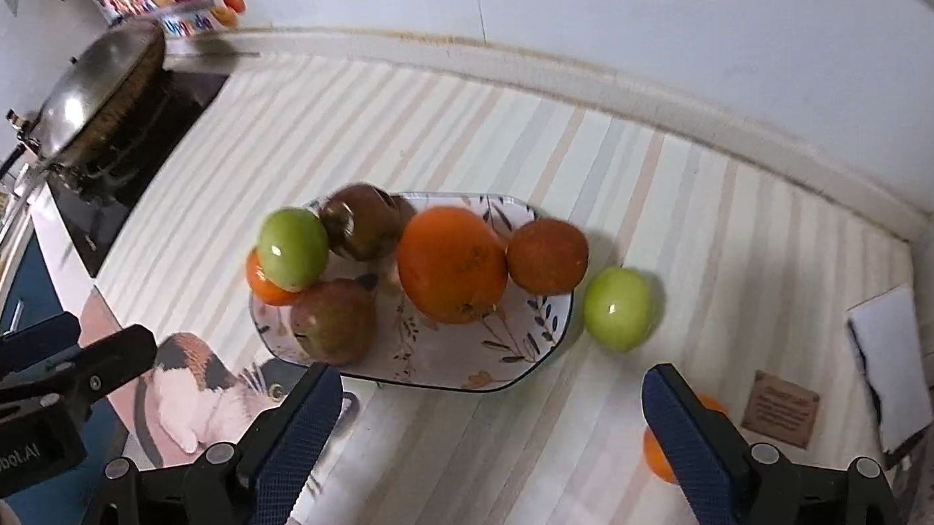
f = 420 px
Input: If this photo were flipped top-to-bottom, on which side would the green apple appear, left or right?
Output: Left
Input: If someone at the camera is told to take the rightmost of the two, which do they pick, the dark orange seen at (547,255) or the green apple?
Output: The dark orange
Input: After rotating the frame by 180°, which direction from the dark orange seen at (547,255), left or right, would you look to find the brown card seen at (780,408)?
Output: Left
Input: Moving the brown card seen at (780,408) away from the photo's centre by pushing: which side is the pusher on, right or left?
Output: Left
